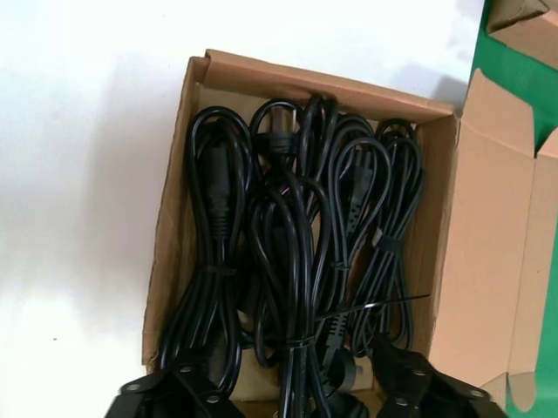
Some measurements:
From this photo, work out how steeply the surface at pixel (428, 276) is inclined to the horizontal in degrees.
Approximately 73°.
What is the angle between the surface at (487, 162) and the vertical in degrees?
Approximately 74°.
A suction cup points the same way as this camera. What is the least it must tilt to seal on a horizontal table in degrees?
Approximately 21°.
